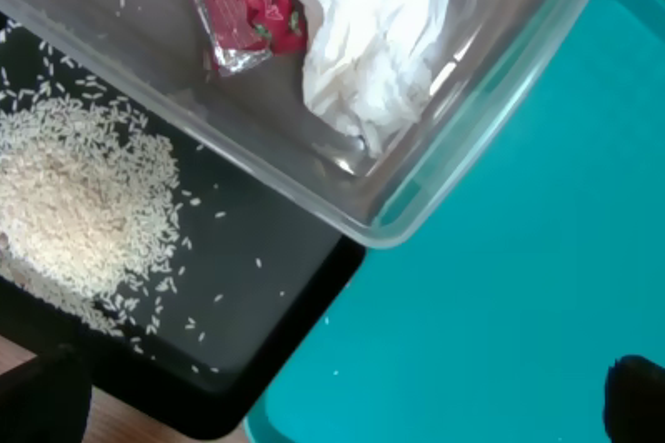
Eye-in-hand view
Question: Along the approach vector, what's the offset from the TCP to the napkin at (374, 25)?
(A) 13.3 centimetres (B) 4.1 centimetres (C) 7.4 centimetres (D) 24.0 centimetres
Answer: D

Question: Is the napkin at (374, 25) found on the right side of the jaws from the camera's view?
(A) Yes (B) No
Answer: A

